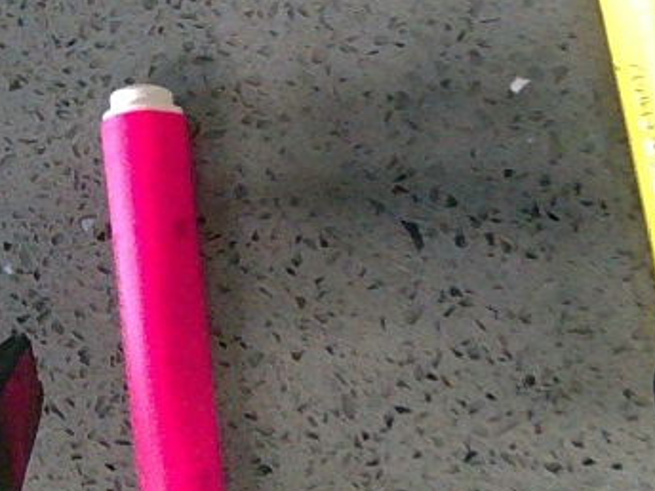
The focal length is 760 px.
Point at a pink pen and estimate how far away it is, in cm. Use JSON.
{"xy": [147, 162], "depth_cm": 13.4}
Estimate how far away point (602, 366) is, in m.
0.130
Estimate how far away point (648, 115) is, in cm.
12.3
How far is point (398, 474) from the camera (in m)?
0.134
